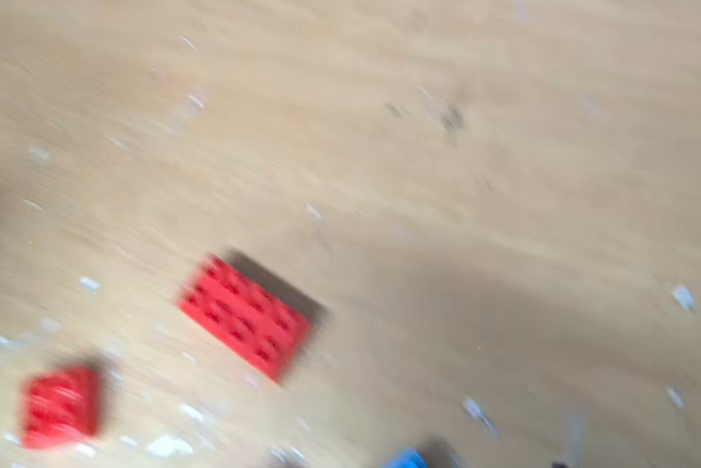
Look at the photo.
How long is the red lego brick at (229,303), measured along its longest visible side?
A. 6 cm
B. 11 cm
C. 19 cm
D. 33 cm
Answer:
A
